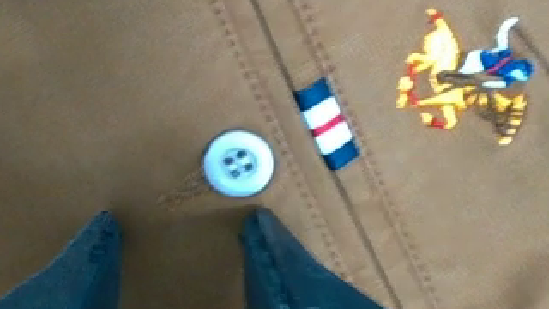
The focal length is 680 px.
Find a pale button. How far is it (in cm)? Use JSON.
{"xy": [237, 163], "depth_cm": 13.5}
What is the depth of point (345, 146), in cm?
13.7
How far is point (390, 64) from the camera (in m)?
0.134
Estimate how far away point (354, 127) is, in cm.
13.7
